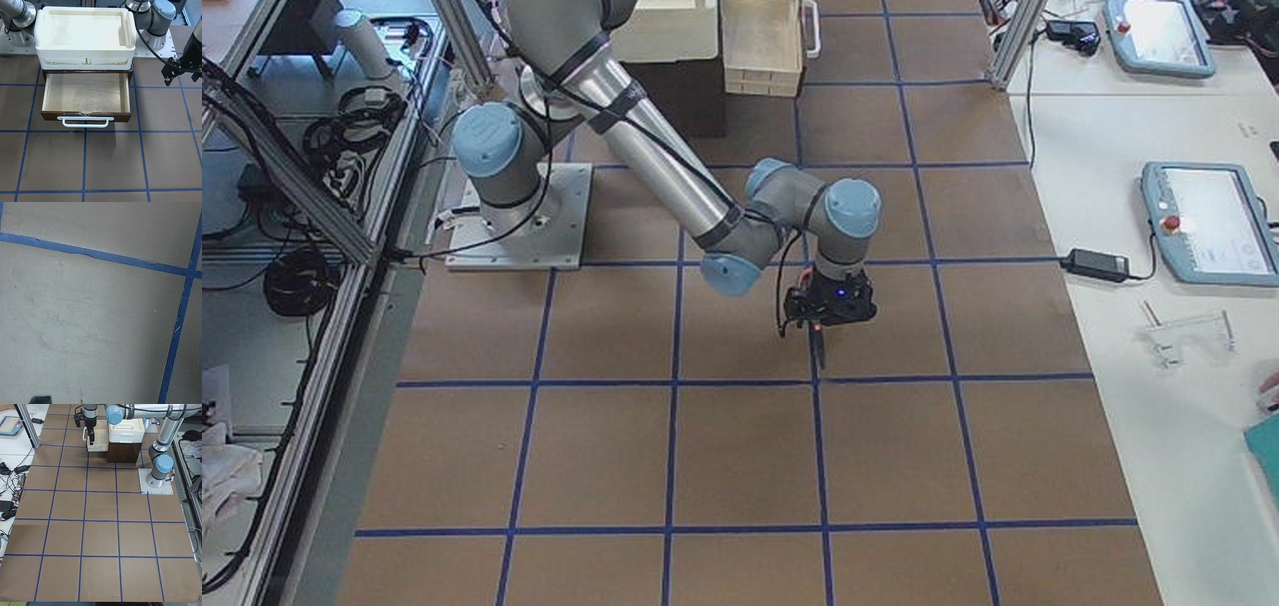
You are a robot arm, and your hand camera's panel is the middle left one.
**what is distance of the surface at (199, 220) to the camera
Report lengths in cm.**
43.3 centimetres

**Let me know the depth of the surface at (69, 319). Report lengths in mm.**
469 millimetres

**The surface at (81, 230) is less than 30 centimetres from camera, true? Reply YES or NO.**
NO

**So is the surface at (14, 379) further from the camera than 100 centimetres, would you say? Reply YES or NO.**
NO

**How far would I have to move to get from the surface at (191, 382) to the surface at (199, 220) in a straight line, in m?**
0.203 metres

